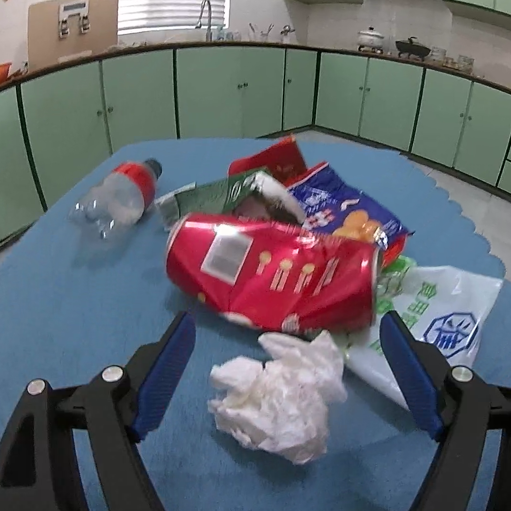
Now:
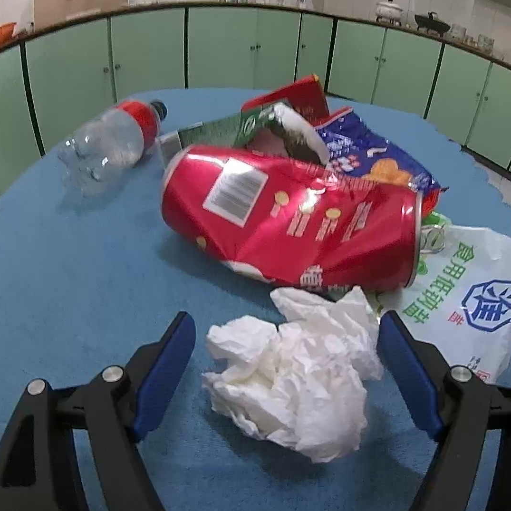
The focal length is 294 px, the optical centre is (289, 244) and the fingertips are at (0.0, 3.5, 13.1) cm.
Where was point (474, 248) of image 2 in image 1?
[436, 285]
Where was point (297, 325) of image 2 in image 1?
[279, 362]
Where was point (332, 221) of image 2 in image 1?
[308, 275]
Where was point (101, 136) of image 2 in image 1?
[106, 201]
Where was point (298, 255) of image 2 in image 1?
[279, 305]
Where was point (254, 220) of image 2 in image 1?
[243, 278]
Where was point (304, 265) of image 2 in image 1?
[285, 314]
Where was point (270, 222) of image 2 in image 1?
[256, 279]
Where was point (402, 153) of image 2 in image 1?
[373, 203]
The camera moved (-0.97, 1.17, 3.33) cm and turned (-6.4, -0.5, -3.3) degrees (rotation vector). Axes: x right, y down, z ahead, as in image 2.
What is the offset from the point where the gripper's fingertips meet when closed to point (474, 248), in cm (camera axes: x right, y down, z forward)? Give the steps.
Match in image 1: (436, 285)
Lens distortion: too large to triangulate
Estimated depth ≈ 15.2 cm
Right of the camera ≈ 11.1 cm
Down from the camera ≈ 0.3 cm
From the fingertips = (right, down, depth) − fingertips = (11.1, 0.3, 15.2) − (0.0, 3.5, 13.1) = (11.1, -3.2, 2.1) cm
If I closed now, would that point be between the fingertips? no
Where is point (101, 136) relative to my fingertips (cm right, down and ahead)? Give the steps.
Match in image 1: (106, 201)
Lens distortion: too large to triangulate
Estimated depth ≈ 19.1 cm
Right of the camera ≈ -15.3 cm
Down from the camera ≈ -8.8 cm
From the fingertips = (right, down, depth) − fingertips = (-15.3, -8.8, 19.1) − (0.0, 3.5, 13.1) = (-15.3, -12.3, 6.0) cm
If I closed now, would that point be between the fingertips? no
